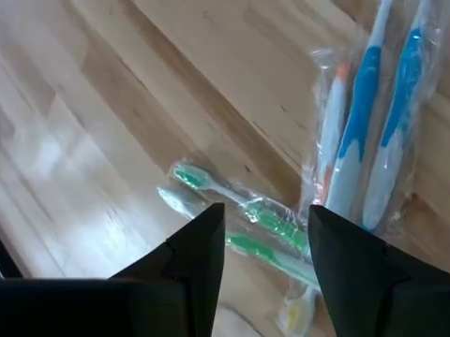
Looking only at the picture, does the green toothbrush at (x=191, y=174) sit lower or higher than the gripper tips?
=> In the picture, the green toothbrush at (x=191, y=174) appears higher than the gripper tips.
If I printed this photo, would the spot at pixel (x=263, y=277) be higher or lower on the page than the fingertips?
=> In the photo, the spot at pixel (x=263, y=277) appears lower than the fingertips.
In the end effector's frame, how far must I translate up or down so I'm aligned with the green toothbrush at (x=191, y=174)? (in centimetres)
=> Move 2.7 cm down.
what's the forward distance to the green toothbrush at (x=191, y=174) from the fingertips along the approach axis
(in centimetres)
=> The green toothbrush at (x=191, y=174): 12.3 cm.
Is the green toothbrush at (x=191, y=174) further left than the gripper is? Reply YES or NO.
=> YES
